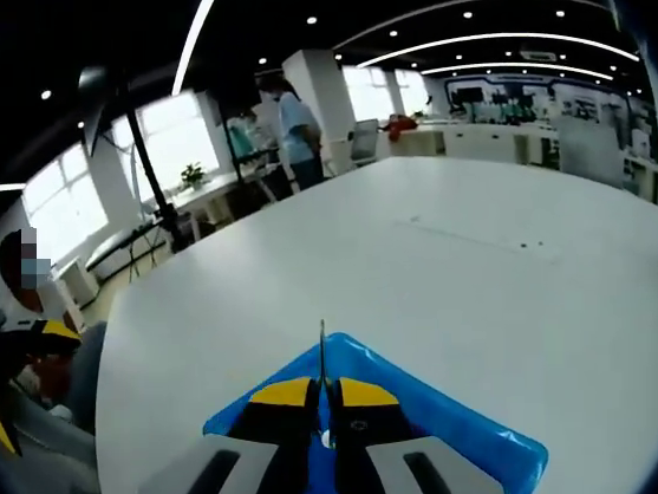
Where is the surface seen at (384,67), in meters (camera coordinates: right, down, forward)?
(1.377, -4.373, 4.842)

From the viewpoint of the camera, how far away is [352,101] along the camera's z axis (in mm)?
4590

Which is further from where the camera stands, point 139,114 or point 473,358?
point 139,114

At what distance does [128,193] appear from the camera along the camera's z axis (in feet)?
10.166

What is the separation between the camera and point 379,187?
2.164 feet

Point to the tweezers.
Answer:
[323, 355]

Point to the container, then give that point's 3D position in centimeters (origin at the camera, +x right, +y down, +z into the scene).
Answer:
(466, 430), at (7.6, 9.9, 9.3)

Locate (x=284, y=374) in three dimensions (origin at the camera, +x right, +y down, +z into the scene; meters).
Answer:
(-0.029, 0.084, 0.149)

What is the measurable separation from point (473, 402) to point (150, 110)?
4.840 m

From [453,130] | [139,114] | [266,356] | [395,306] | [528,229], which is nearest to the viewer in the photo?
[266,356]

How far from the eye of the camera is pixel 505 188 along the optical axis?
473 mm

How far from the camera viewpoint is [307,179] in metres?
2.081

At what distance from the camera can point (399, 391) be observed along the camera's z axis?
13.1cm

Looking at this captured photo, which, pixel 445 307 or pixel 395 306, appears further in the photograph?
pixel 395 306

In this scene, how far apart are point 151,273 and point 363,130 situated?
2.040 meters

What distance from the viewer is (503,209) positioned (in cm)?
38.5

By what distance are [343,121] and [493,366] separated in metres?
4.373

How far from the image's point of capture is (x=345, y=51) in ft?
12.163

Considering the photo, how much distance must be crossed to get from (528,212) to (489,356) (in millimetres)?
345
